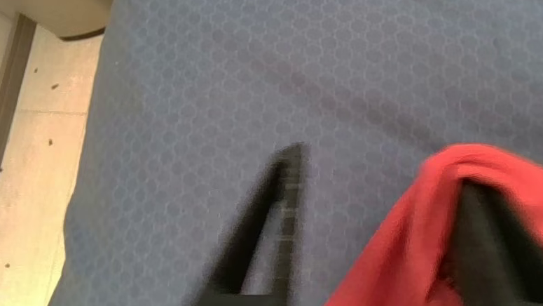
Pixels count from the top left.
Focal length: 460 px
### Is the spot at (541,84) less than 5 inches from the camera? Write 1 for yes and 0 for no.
0

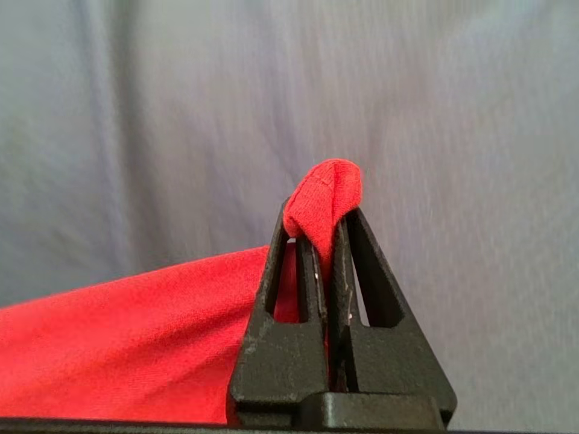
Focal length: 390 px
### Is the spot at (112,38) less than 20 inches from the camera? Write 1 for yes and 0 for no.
1

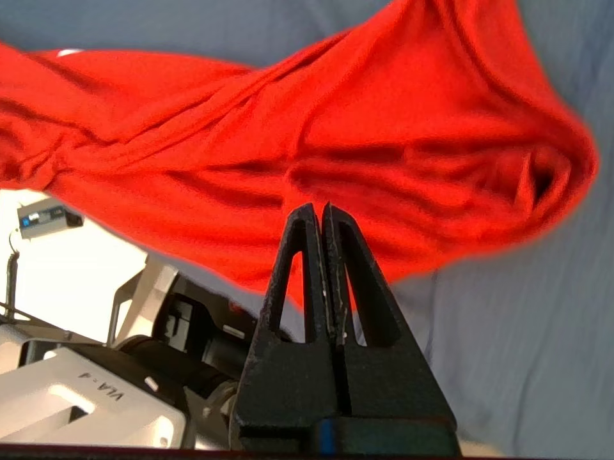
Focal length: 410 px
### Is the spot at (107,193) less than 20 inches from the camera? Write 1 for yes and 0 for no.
1

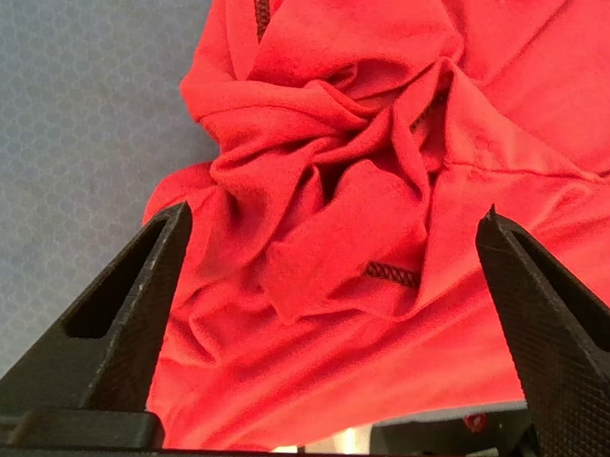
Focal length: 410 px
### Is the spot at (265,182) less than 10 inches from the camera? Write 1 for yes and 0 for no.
1

